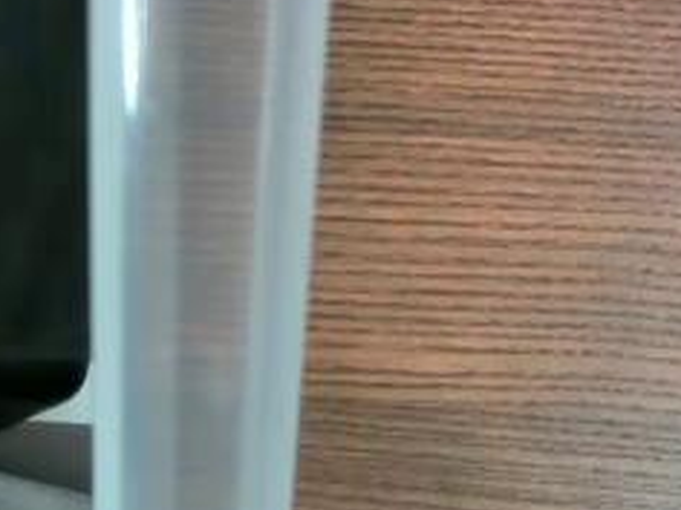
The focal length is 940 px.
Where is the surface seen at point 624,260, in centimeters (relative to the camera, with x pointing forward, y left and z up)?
(18.3, -5.2, -0.1)

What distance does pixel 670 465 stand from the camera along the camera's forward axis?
0.637ft

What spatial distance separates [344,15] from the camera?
0.553 ft

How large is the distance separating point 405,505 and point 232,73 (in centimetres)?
9.4

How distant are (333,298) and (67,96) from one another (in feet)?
0.203

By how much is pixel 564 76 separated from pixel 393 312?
0.052 meters

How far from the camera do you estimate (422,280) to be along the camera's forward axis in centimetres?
18.2

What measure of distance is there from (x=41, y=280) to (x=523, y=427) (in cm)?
9.9

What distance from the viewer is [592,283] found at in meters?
0.184

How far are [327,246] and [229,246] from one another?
0.061ft

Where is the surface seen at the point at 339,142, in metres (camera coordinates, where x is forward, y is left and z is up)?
(0.174, 0.001, 0.020)

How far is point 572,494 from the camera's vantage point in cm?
19.5

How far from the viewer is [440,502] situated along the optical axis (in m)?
0.194

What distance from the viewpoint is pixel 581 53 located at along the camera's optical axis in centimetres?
17.3

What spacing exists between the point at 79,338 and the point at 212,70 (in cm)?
5.6

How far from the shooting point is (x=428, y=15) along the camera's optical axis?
170 millimetres

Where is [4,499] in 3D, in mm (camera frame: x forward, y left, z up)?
(178, 68, -49)

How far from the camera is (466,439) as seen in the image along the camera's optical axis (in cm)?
19.0
